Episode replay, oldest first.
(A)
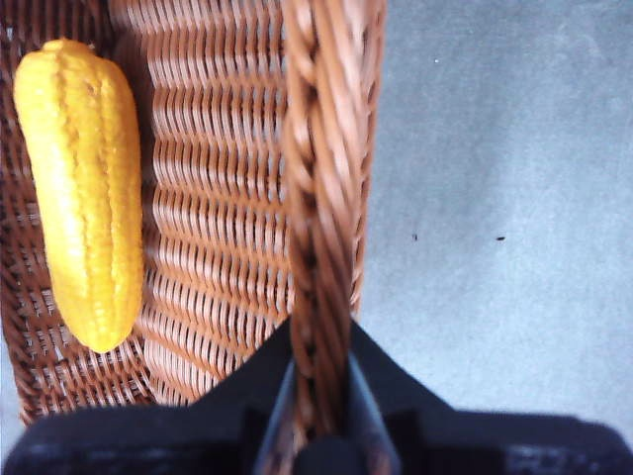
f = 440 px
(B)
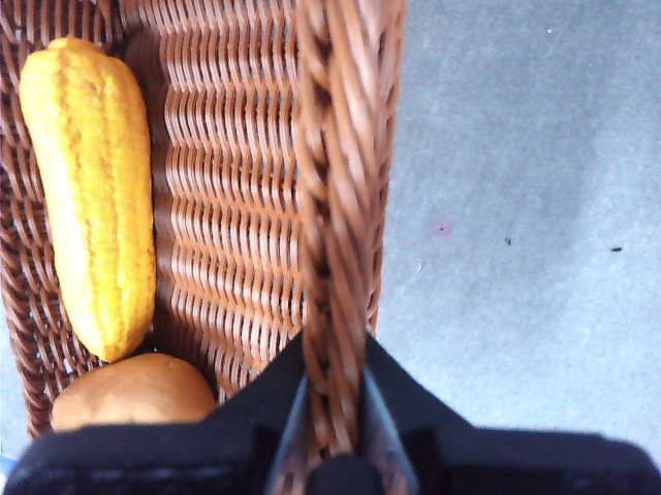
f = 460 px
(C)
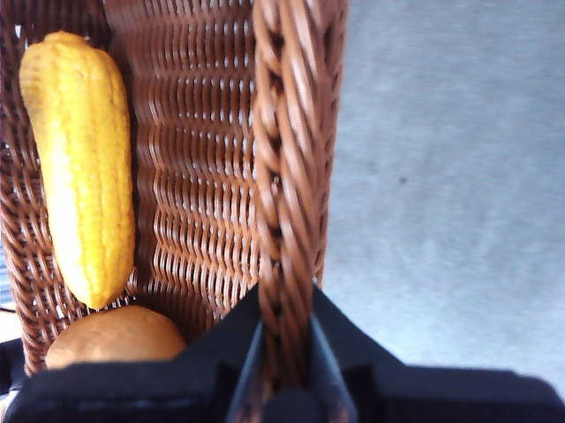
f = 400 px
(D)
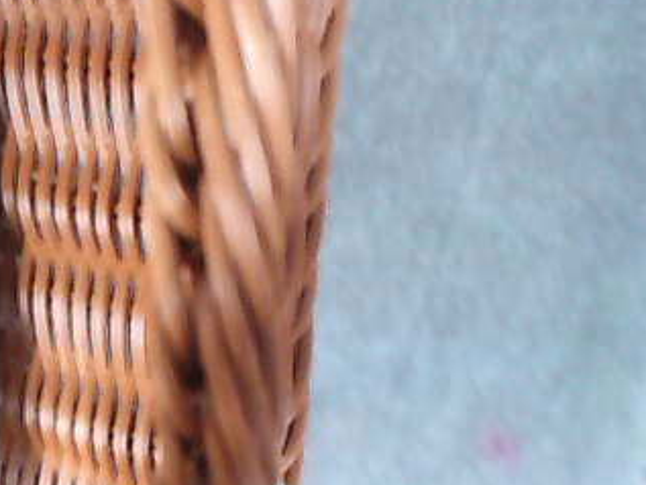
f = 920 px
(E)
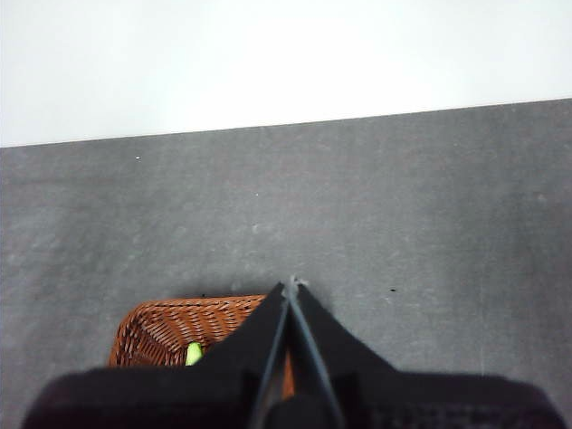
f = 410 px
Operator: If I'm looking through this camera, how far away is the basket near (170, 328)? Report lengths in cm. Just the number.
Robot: 43.0
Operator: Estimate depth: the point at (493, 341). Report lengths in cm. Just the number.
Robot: 40.9
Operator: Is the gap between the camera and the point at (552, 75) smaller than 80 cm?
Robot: yep
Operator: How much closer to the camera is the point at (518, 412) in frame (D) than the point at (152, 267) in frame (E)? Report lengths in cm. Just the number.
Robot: 27.6
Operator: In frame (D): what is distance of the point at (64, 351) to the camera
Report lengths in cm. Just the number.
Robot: 17.1
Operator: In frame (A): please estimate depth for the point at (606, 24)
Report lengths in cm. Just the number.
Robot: 26.5
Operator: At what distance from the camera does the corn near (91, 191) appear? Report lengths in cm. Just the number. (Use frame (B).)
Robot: 18.9
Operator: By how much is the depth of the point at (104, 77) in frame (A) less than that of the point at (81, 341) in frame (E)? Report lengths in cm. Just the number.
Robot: 29.5
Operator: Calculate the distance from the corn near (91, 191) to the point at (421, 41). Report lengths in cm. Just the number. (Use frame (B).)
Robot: 19.0
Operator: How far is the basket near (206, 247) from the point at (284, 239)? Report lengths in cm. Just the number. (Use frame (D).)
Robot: 0.8
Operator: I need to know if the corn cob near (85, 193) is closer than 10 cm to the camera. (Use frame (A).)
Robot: nope
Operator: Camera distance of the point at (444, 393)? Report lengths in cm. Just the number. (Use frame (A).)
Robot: 30.5
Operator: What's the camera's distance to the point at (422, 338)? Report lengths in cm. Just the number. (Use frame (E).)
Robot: 42.2
